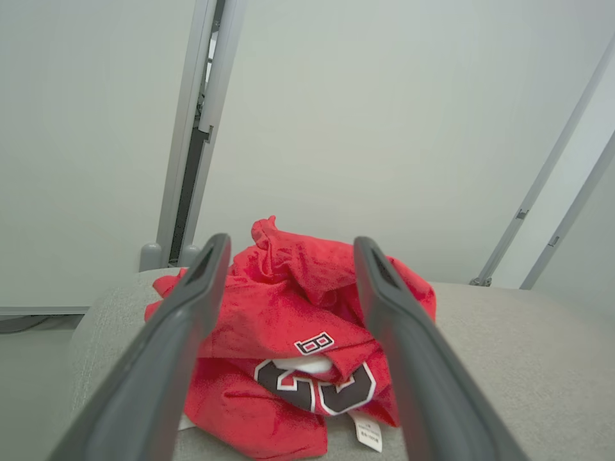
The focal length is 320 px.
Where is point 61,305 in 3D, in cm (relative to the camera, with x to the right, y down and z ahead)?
(-49.7, 15.1, 59.9)

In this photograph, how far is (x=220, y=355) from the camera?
0.186 m

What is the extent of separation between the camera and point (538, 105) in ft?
3.006

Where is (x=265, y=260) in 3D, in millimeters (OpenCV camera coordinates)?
(-30, 21, 219)

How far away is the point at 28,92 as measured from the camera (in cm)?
43.5

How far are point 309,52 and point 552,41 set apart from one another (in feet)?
2.334

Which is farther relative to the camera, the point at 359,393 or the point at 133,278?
the point at 133,278

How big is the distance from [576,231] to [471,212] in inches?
11.51

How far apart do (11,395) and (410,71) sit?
99.9cm

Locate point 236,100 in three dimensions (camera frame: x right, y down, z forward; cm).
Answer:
(-13.3, -23.9, 56.9)

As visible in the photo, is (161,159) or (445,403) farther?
(161,159)

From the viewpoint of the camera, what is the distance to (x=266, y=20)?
20.79 inches

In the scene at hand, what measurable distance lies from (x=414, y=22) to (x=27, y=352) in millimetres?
1029

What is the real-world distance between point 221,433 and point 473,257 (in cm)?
117.2

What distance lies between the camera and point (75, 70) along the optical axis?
0.449m

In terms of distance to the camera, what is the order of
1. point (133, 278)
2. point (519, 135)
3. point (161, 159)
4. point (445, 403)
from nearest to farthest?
point (445, 403) < point (133, 278) < point (161, 159) < point (519, 135)

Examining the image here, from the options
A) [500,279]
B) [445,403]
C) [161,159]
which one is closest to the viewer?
[445,403]

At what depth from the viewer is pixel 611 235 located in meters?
0.861

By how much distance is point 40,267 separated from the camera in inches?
21.73

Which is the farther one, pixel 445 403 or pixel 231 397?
pixel 231 397

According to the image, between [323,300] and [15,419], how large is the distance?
61.9 centimetres

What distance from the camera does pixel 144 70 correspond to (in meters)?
0.488

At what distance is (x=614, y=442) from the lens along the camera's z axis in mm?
291
